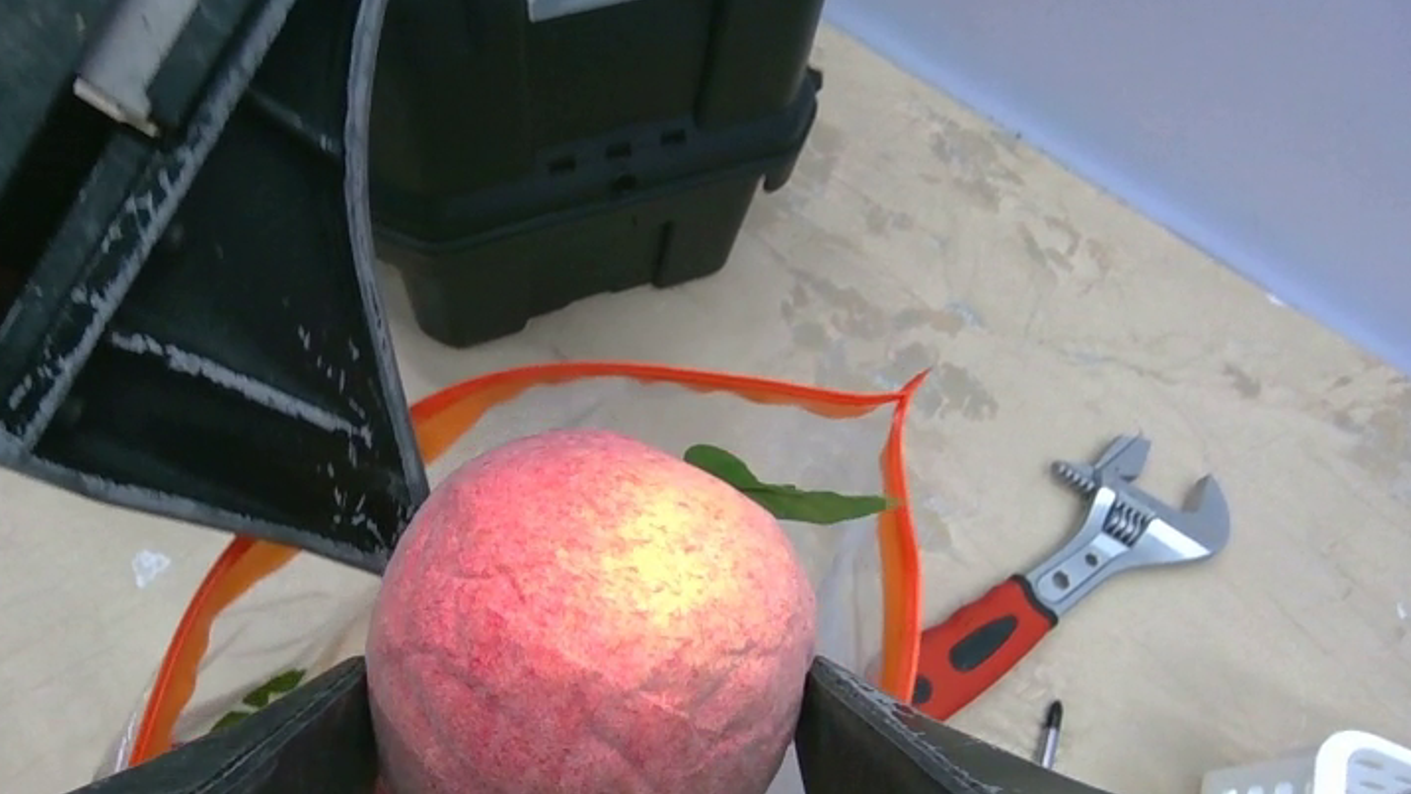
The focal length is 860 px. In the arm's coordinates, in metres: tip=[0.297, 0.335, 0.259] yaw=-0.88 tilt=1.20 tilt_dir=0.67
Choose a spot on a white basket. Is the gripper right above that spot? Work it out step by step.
White basket: pixel (1297, 791)
Where the gripper would land: (587, 672)
Offset right in the image ~ 0.280 m
Offset up in the image ~ -0.005 m
Image right, in the arm's axes = (cos(yaw), sin(yaw)) = (cos(-0.88), sin(-0.88)) = (0.637, -0.771)
Image up, in the arm's axes = (-sin(yaw), cos(yaw)) = (0.771, 0.637)
Move = offset right * image right + offset up * image up = 0.280 * (0.637, -0.771) + (-0.005) * (0.771, 0.637) = (0.175, -0.219) m
New position = tip + move = (0.297, 0.335) + (0.175, -0.219) = (0.472, 0.116) m
Distance to move = sqrt(0.175**2 + (-0.219)**2) = 0.280 m
Lined up (within 0.02 m)? 0.280 >= 0.02, so no
